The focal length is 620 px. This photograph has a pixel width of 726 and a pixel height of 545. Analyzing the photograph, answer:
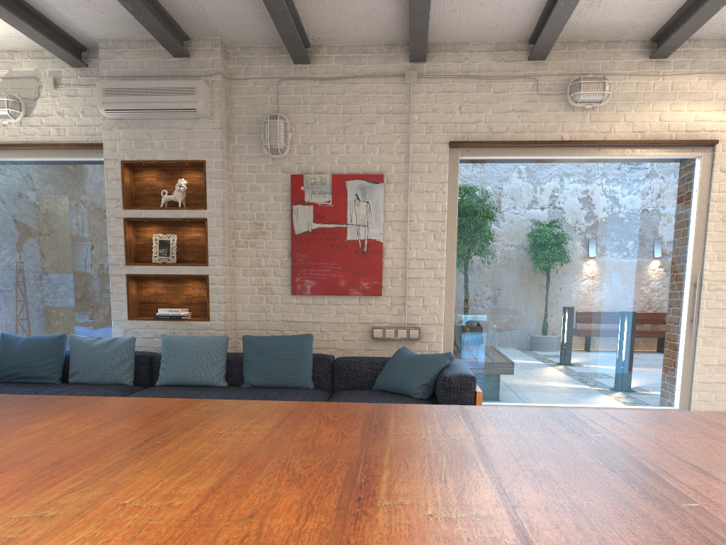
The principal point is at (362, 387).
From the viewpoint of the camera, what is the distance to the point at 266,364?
458 centimetres

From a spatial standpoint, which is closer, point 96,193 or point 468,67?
point 468,67

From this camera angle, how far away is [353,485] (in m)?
0.70

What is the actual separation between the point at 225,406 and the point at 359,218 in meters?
4.04

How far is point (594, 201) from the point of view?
492 centimetres

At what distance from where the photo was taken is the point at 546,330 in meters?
5.10

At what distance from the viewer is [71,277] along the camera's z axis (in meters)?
5.32

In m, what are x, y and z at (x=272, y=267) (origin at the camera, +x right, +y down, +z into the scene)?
(-0.74, -0.99, 5.09)

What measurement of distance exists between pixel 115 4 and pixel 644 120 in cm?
389

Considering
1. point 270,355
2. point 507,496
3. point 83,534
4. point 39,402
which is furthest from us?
point 270,355

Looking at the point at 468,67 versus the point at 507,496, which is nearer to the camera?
the point at 507,496

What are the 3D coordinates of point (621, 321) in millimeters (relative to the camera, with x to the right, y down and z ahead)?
(2110, -544, 5046)

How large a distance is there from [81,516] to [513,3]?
459 cm

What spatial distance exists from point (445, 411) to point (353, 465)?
1.34 ft

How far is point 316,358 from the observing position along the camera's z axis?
4747 mm

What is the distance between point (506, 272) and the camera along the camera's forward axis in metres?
5.05

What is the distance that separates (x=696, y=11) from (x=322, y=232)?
289cm

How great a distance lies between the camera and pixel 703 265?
4.86 m

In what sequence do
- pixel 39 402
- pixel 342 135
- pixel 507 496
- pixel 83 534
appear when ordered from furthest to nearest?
pixel 342 135 > pixel 39 402 > pixel 507 496 > pixel 83 534

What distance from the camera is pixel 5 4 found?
4.01 m

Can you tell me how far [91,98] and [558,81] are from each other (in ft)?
12.1

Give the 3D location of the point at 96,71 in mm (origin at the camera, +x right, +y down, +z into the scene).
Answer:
(-2136, -2537, 4958)

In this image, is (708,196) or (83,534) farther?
(708,196)
